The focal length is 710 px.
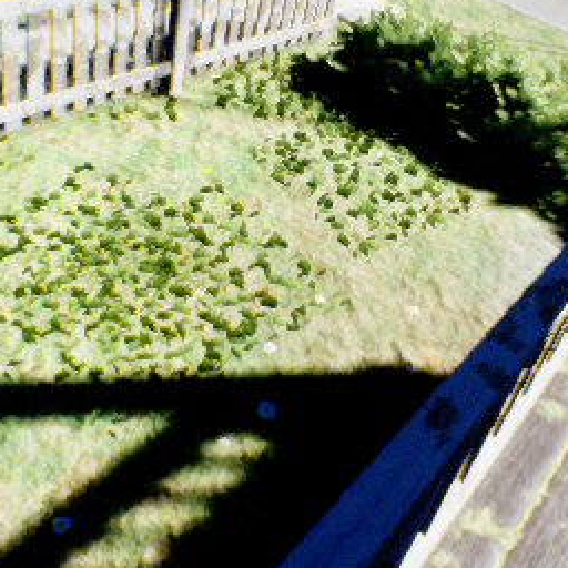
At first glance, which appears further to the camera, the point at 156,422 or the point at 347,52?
the point at 347,52

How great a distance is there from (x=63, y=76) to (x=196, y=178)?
129cm

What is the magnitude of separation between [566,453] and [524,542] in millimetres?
471

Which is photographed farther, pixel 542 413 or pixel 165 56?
pixel 165 56

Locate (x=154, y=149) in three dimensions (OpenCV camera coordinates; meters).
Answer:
(-1.02, -1.10, 5.66)

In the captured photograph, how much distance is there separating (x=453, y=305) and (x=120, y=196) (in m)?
2.48

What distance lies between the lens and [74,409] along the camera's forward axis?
383 cm

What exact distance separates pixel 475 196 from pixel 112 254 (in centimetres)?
311

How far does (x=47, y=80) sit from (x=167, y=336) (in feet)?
9.72

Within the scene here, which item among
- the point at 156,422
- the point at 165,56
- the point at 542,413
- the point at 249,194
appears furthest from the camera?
the point at 165,56

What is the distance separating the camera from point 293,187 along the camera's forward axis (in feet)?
18.4

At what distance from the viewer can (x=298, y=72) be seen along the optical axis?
7.13 m

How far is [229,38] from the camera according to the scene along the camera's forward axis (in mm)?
6625

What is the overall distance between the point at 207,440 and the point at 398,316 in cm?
157

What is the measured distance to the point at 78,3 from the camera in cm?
508

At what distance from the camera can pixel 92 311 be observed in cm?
427

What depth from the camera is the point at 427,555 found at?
2425 millimetres

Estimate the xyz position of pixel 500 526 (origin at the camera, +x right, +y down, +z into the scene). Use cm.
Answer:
(76, 83, 257)

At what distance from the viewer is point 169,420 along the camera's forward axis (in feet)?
12.7

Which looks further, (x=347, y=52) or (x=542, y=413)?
(x=347, y=52)

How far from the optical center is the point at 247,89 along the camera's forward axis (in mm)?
6662

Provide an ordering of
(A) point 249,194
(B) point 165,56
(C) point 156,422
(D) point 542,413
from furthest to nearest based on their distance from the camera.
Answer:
(B) point 165,56 → (A) point 249,194 → (C) point 156,422 → (D) point 542,413

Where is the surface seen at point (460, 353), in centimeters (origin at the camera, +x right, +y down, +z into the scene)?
(114, 42, 457)
